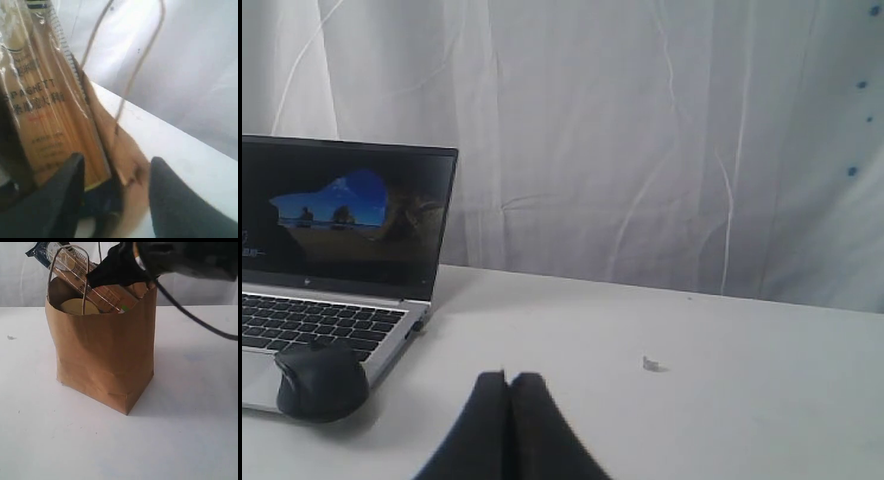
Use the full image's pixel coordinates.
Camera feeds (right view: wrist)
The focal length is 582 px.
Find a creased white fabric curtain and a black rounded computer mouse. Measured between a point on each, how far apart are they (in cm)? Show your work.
Creased white fabric curtain: at (660, 130), depth ≈ 76.3 cm
Black rounded computer mouse: at (321, 379), depth ≈ 45.7 cm
Difference in the image plane ≈ 43.4 cm
Depth difference = 76.3 - 45.7 = 30.6 cm
Straight-line distance = √(difference in the image plane² + depth difference²) = √(43.4² + 30.6²) = 53.1 cm
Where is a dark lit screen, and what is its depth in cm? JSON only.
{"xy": [301, 284], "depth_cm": 67.9}
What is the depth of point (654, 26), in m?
0.723
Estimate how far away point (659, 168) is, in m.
0.780
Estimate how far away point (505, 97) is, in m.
0.798
